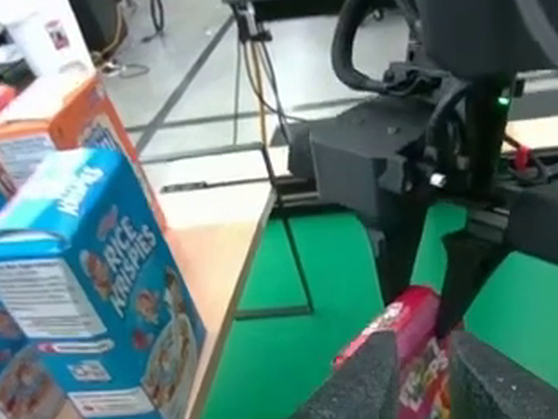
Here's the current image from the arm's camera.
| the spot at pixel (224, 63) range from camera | 371.4 centimetres. |
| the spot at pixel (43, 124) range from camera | 34.4 centimetres. |
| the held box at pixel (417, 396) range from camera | 33.5 centimetres. |
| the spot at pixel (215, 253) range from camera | 41.1 centimetres. |
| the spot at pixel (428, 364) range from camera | 33.5 centimetres. |
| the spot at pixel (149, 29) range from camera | 466.1 centimetres. |
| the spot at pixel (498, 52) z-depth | 20.5 centimetres. |
